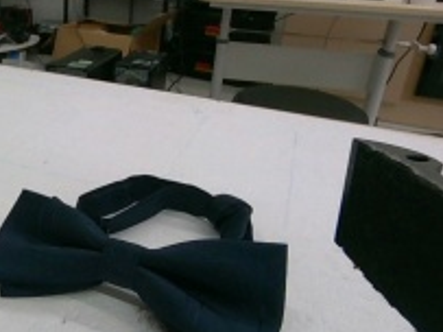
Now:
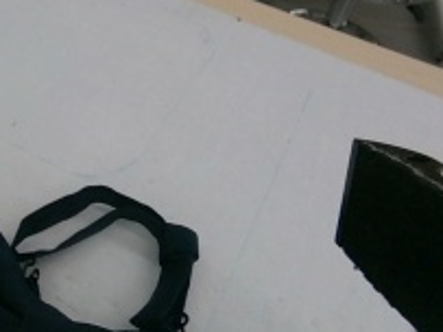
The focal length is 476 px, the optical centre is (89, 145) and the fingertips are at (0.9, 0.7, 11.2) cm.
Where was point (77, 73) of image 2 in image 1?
[93, 131]
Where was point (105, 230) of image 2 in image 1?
[154, 217]
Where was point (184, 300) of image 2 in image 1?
[251, 236]
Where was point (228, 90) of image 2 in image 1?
[228, 135]
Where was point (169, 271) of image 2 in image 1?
[228, 228]
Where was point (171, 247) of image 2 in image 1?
[225, 205]
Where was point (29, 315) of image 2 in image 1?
[112, 248]
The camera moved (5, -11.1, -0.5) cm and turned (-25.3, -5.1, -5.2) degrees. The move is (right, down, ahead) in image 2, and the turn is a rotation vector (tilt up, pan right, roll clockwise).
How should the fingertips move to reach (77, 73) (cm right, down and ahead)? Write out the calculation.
Match in image 1: (93, 131)
Lens distortion: small
With the camera's turn undone = (93, 131) rotated by (25.3, 5.1, 5.2) degrees = (151, -95)
Shift in y = -95 - 73 = -168 px
Pixels from centre = -95 - 145 = -240 px
Depth = (focal length * move down - pixels from centre * move ahead) / shift = (476 * (-11.1) - (-240) * (-0.5)) / (-168) = (-5283.6 - 120) / (-168) = -5403.6 / (-168) = 32.2 cm
Right of the camera = (x - centre x) * depth / focal length = (77 - 89) * 32.2 / 476 = -0.8 cm
Down from the camera = (y - centre y) * depth / focal length = (73 - 145) * 32.2 / 476 = -4.9 cm
Offset = (right, down, depth) - fingertips = (-0.8, -4.9, 32.2) - (0.9, 0.7, 11.2) = (-1.7, -5.6, 21.0) cm
Between the fingers? no
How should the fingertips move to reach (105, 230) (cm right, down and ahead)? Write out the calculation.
Match in image 1: (154, 217)
Lens distortion: small
With the camera's turn undone = (154, 217) rotated by (25.3, 5.1, 5.2) degrees = (204, 10)
Shift in y = 10 - 230 = -220 px
Pixels from centre = 10 - 145 = -135 px
Depth = (focal length * move down - pixels from centre * move ahead) / shift = (476 * (-11.1) - (-135) * (-0.5)) / (-220) = (-5283.6 - 67.5) / (-220) = -5351.1 / (-220) = 24.3 cm
Right of the camera = (x - centre x) * depth / focal length = (105 - 89) * 24.3 / 476 = 0.8 cm
Down from the camera = (y - centre y) * depth / focal length = (230 - 145) * 24.3 / 476 = 4.3 cm
Offset = (right, down, depth) - fingertips = (0.8, 4.3, 24.3) - (0.9, 0.7, 11.2) = (-0.1, 3.6, 13.1) cm
Between the fingers? no
